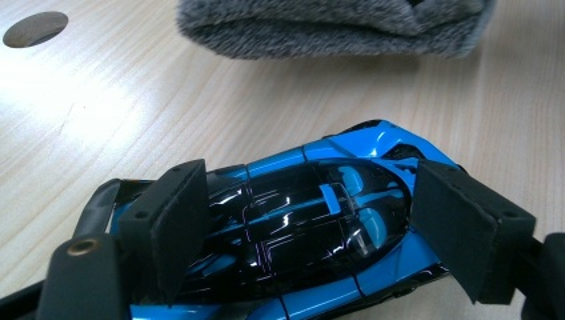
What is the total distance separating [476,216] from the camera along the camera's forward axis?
2.47 inches

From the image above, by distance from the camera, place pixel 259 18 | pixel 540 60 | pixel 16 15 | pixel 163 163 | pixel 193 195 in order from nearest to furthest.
pixel 193 195, pixel 259 18, pixel 163 163, pixel 540 60, pixel 16 15

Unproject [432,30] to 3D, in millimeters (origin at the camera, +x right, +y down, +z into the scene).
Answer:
(73, -63, 139)

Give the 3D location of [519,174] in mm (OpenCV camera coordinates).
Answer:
(112, 7, 136)

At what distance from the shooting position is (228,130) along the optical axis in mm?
161

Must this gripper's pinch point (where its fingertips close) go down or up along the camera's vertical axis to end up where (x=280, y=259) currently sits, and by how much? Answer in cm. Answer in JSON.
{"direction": "down", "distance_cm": 2.4}

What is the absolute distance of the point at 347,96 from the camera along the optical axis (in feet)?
0.55

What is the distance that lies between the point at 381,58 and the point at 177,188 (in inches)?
6.33

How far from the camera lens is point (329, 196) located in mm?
98

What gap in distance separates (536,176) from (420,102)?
2.54 inches

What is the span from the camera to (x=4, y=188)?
0.493 feet

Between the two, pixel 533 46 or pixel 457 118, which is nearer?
pixel 457 118

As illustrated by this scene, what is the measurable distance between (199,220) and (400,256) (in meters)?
0.07

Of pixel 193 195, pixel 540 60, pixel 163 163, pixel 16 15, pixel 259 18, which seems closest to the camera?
pixel 193 195

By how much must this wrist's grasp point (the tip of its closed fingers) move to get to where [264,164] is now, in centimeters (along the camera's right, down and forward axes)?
(-1.7, -0.6, 0.7)

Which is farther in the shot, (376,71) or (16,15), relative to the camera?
(16,15)

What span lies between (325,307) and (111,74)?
0.643 feet

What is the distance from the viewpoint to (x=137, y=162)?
0.15 metres

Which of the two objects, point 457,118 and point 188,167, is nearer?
point 188,167

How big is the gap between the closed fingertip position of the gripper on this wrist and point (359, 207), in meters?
0.02

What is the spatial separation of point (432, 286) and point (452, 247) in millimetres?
51

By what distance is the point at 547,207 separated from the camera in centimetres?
12.6

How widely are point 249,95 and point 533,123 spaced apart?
155mm

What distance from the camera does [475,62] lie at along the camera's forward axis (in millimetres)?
178

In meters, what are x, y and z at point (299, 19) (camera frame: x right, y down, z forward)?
(0.008, -0.065, 0.132)

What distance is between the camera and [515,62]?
0.17 metres

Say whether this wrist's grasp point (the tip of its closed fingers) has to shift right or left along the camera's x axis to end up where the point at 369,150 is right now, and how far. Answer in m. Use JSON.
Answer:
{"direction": "right", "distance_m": 0.027}
